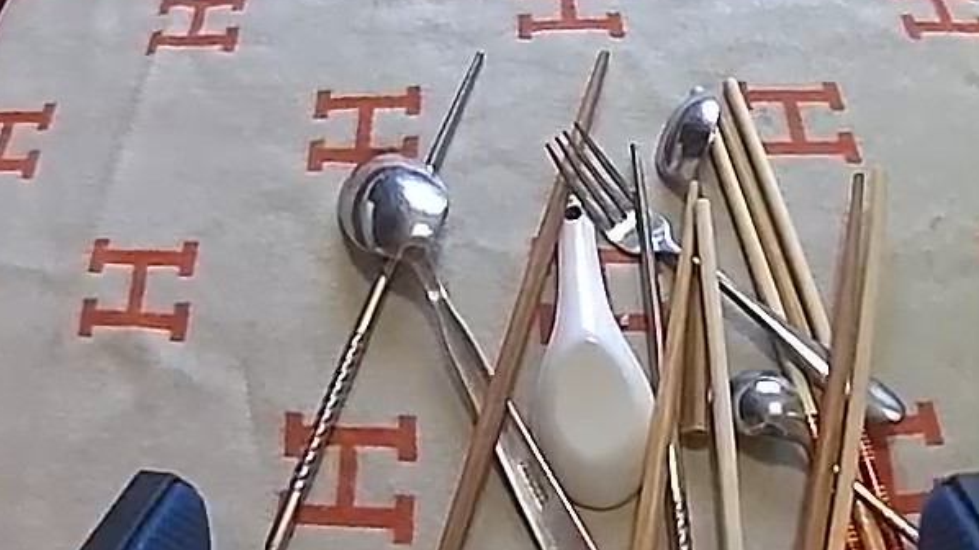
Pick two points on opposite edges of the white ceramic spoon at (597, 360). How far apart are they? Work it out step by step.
Real size ~ 3.2 cm
Endpoints: (544, 351), (642, 369)
Apparent size = sqrt((642 - 544)**2 + (369 - 351)**2) = 100 px
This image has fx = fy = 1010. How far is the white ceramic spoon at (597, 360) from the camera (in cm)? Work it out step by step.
Distance from the camera = focal length * real size / apparent size = 1010 * 3.2 / 100 = 32.3 cm
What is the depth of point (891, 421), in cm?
32.0
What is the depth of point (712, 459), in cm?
31.7
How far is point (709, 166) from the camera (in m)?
0.393
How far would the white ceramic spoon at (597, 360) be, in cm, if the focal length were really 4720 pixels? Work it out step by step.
Distance from the camera = focal length * real size / apparent size = 4720 * 3.2 / 100 = 151.0 cm
